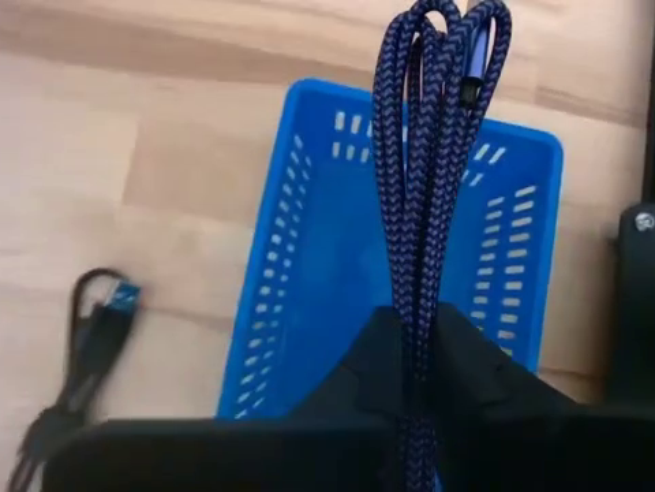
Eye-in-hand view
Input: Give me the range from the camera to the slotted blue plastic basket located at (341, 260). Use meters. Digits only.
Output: 0.219
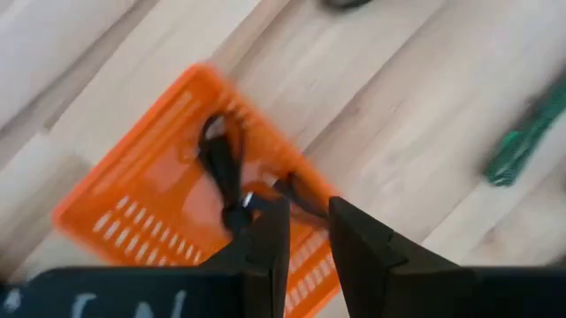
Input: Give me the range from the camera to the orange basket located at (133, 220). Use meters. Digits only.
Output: 0.184
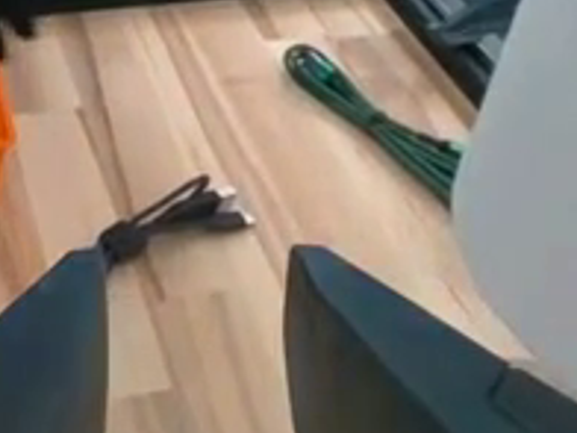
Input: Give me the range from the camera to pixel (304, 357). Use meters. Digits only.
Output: 0.100
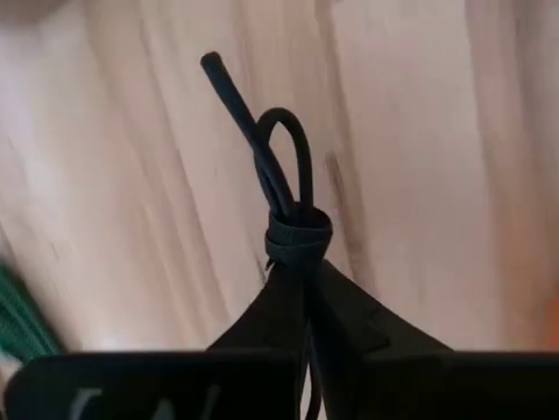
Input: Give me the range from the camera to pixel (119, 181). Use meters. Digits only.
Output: 0.169
